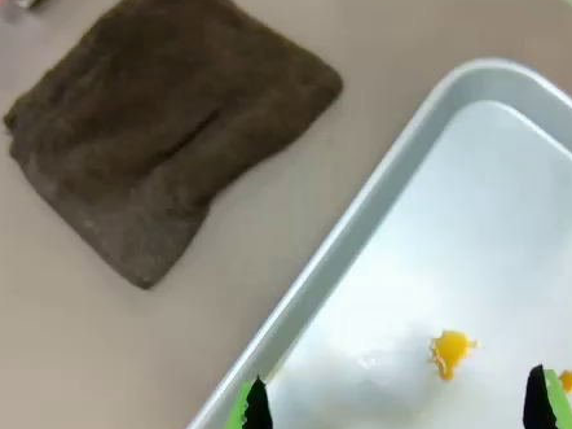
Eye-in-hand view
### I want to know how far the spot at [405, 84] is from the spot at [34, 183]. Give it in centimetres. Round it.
23

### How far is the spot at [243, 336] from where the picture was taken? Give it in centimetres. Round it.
24

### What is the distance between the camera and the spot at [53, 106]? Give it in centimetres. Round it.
27

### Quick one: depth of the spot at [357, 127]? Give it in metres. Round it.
0.26

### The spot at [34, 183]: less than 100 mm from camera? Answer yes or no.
No.

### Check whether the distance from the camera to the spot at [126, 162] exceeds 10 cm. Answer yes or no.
Yes.

